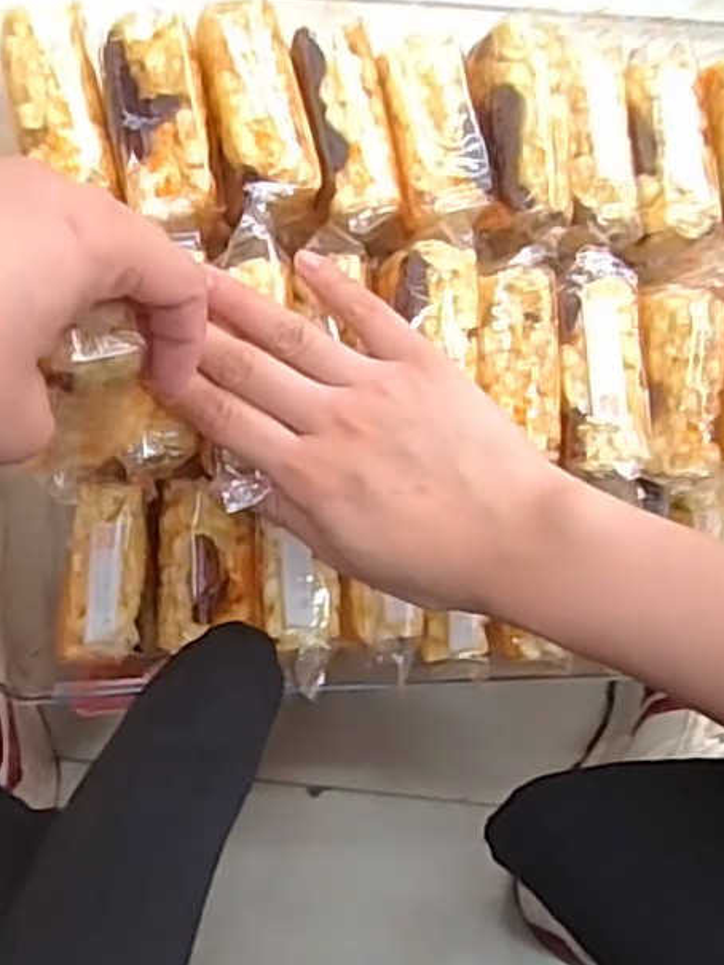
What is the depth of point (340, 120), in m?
0.36
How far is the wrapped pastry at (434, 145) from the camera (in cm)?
36.2
